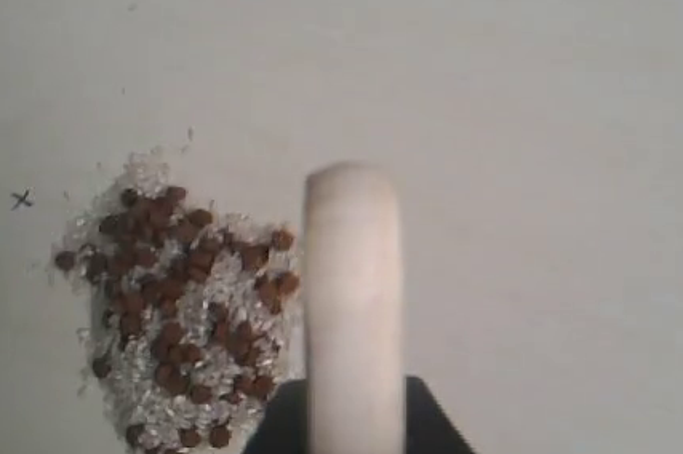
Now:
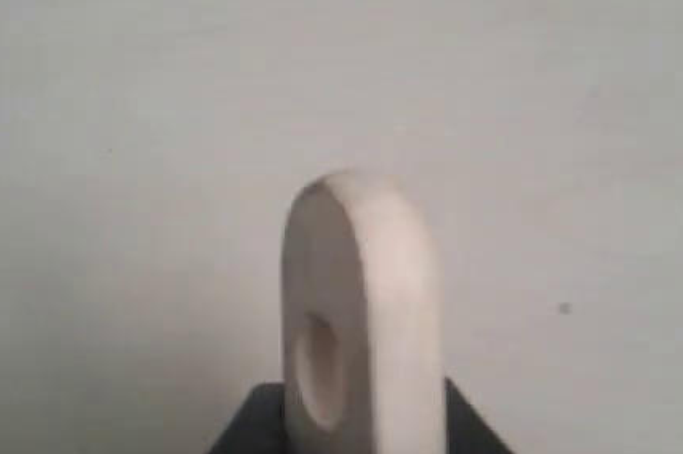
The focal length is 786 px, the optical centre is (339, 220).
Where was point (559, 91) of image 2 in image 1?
out of view
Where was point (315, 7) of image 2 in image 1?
out of view
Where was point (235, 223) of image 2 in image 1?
[516, 46]
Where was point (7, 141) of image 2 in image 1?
out of view
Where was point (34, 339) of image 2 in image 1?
[337, 93]
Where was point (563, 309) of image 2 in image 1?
out of view
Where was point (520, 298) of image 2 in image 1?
out of view
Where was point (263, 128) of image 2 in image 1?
out of view
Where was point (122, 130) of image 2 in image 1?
out of view
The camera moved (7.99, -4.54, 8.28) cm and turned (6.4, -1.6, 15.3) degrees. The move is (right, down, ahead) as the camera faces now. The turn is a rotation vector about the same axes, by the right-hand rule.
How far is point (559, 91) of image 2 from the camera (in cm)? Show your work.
Same point in image 1: out of view, so can't triangulate
Estimated depth ≈ 17.0 cm
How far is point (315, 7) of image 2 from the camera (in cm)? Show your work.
Same point in image 1: out of view, so can't triangulate
Estimated depth ≈ 19.7 cm
